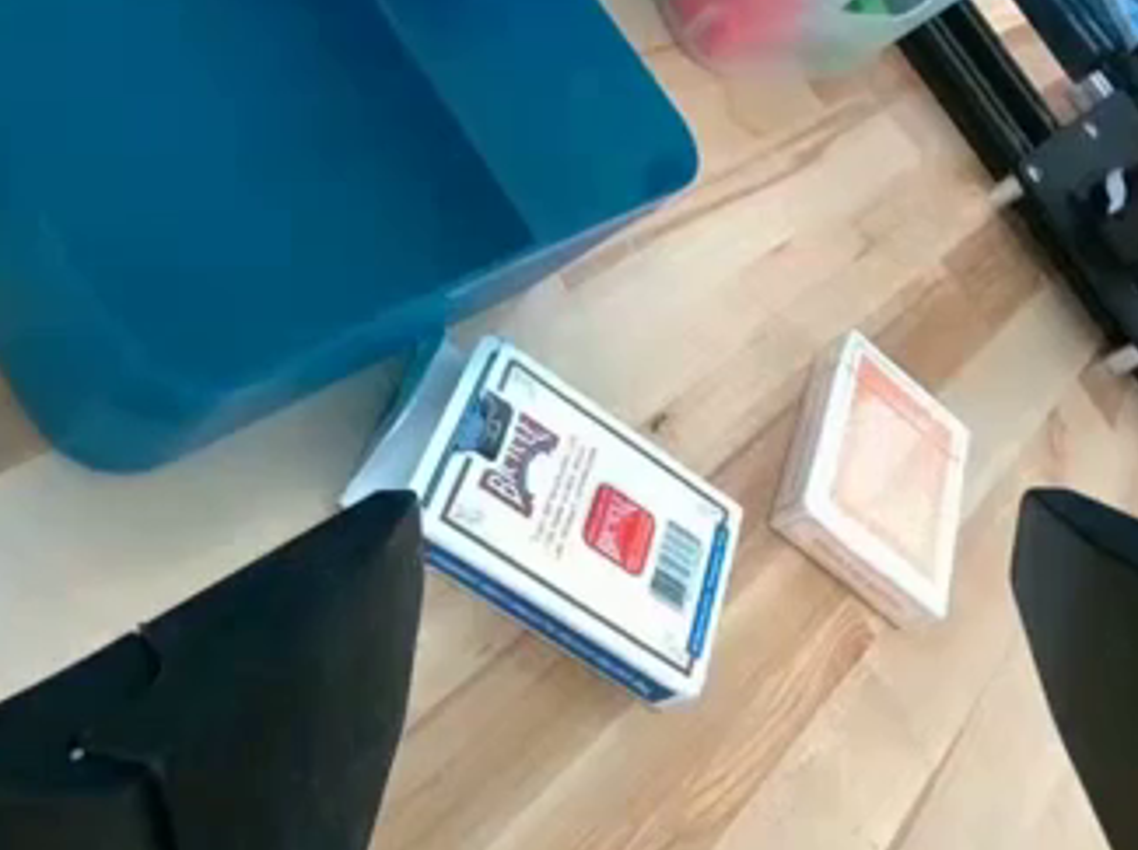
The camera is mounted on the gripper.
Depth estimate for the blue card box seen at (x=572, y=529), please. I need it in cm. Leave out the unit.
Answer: 30.2
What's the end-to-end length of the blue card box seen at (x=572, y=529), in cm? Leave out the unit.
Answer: 10.3
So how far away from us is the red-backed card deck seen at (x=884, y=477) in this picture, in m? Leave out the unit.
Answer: 0.398
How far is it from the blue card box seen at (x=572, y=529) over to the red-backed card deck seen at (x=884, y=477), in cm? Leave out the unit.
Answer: 14.2
